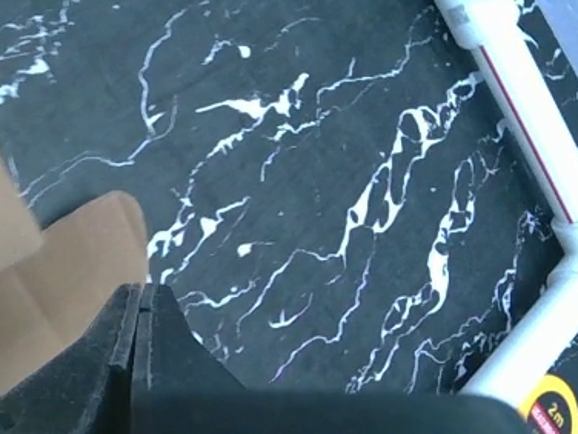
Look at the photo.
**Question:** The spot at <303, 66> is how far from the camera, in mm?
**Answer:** 327

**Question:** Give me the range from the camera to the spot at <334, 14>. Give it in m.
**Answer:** 0.340

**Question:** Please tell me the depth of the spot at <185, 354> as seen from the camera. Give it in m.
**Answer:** 0.098

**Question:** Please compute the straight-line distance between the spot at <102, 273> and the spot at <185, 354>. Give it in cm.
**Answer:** 16.5

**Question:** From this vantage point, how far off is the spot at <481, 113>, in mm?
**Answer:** 400

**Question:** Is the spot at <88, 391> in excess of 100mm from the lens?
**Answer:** no

